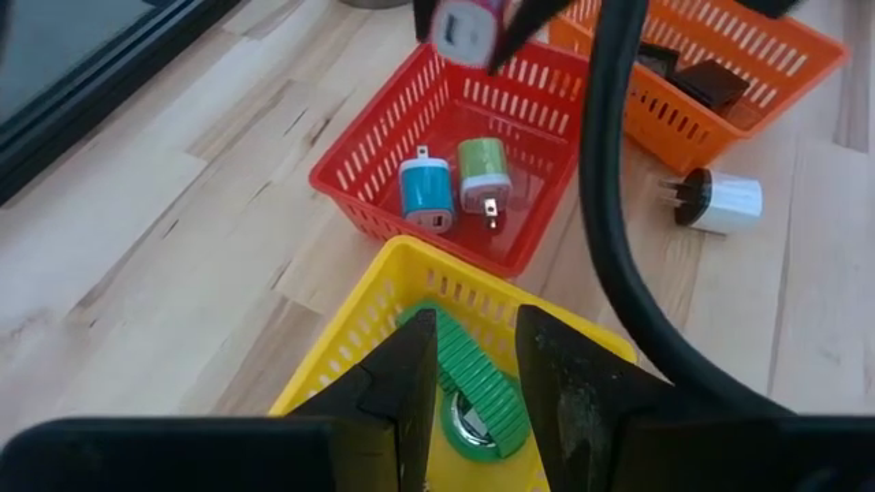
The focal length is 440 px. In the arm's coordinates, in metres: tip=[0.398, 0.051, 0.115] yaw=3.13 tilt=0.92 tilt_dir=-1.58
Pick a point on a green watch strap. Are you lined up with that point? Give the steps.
Green watch strap: at (479, 376)
Spot straight below the gripper: (465, 422)
Offset right in the picture ~ 0.005 m
Offset up in the picture ~ 0.013 m
Picture right, in the arm's axes = (cos(yaw), sin(yaw)) = (cos(3.13), sin(3.13)) = (-1.000, 0.012)
Picture up, in the arm's axes = (-sin(yaw), cos(yaw)) = (-0.012, -1.000)
Move = offset right * picture right + offset up * picture up = 0.005 * (-1.000, 0.012) + 0.013 * (-0.012, -1.000) = (-0.005, -0.013) m
Goal = tip + move = (0.398, 0.051) + (-0.005, -0.013) = (0.393, 0.038) m
Length of the move = sqrt((-0.005)**2 + (-0.013)**2) = 0.014 m
Lined up (within 0.02 m)? 0.014 < 0.02, so yes
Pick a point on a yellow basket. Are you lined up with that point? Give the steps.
Yellow basket: at (398, 279)
Spot straight below the gripper: (465, 422)
Offset right in the picture ~ -0.031 m
Offset up in the picture ~ 0.057 m
Picture right, in the arm's axes = (cos(yaw), sin(yaw)) = (cos(3.13), sin(3.13)) = (-1.000, 0.012)
Picture up, in the arm's axes = (-sin(yaw), cos(yaw)) = (-0.012, -1.000)
Move = offset right * picture right + offset up * picture up = -0.031 * (-1.000, 0.012) + 0.057 * (-0.012, -1.000) = (0.030, -0.057) m
Goal = tip + move = (0.398, 0.051) + (0.030, -0.057) = (0.428, -0.006) m
Length of the move = sqrt(0.030**2 + (-0.057)**2) = 0.064 m
Lined up (within 0.02 m)? 0.064 >= 0.02, so no
